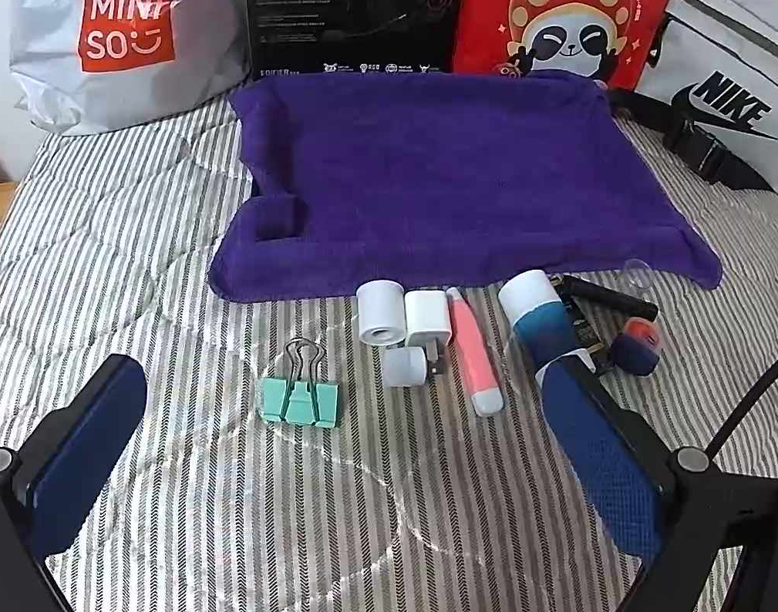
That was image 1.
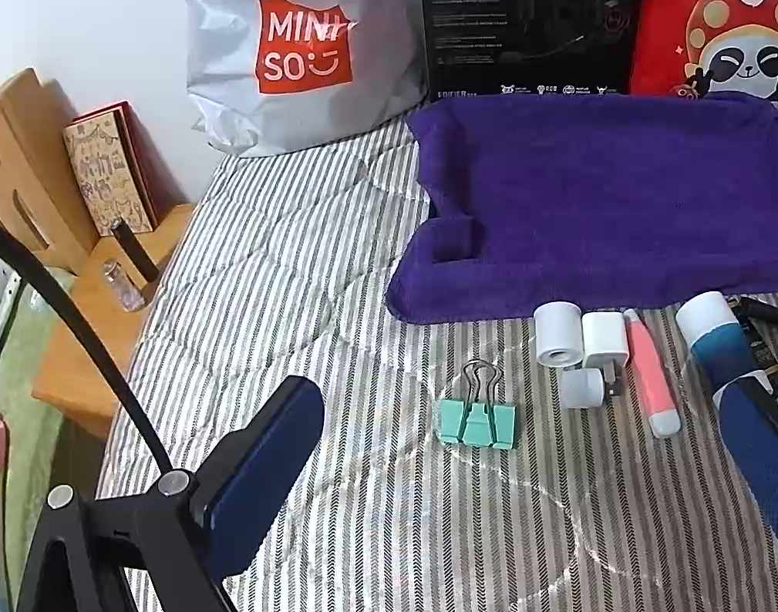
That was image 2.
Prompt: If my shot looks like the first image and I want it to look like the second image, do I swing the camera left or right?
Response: left

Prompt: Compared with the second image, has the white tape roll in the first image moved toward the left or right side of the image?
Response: left

